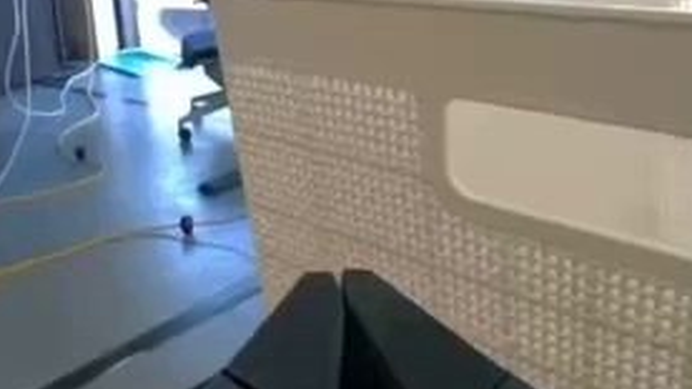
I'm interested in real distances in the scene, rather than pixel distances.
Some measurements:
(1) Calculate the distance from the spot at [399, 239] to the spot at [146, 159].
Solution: about 130.8 in
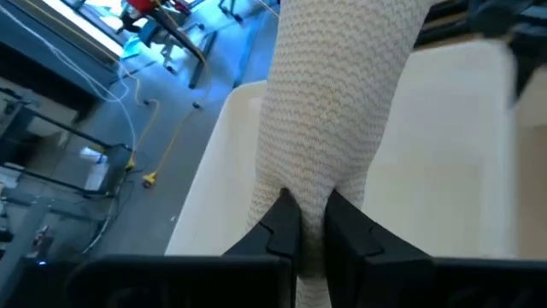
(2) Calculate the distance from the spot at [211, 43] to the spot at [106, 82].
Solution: about 84.9 in
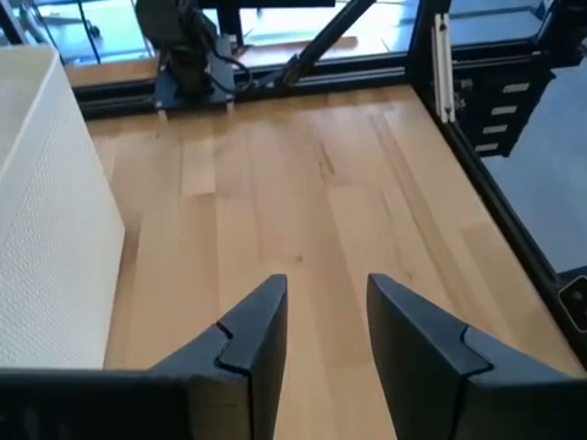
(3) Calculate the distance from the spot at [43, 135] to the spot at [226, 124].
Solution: about 13.8 in
